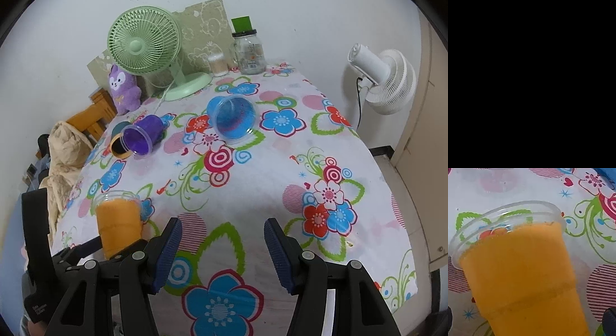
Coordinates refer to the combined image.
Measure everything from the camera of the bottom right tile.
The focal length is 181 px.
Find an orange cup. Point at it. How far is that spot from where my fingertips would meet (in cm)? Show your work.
Where the fingertips would meet: pixel (525, 300), depth ~ 13.1 cm
Orange cup: pixel (523, 292), depth ~ 8.2 cm
Ahead = object depth - fingertip depth = 8.2 - 13.1 = -4.9 cm
Right of the fingertips ~ -0.1 cm
Down from the fingertips ~ -1.7 cm
Total distance = sqrt(ahead**2 + right**2 + down**2) = sqrt((-4.9)**2 + (-0.1)**2 + (-1.7)**2) = 5.2 cm
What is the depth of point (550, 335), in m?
0.080
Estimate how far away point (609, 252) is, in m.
0.176
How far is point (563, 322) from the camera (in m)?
0.083
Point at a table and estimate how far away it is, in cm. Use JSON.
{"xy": [494, 186], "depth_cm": 19.9}
